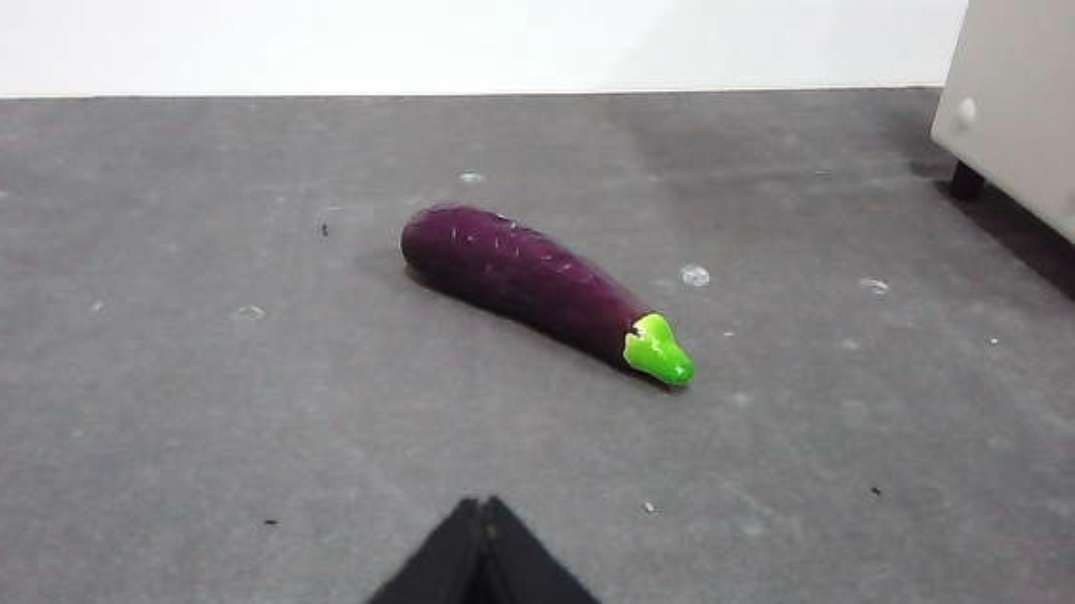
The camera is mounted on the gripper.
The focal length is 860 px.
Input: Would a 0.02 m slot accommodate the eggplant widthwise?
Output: no
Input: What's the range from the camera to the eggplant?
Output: about 0.416 m
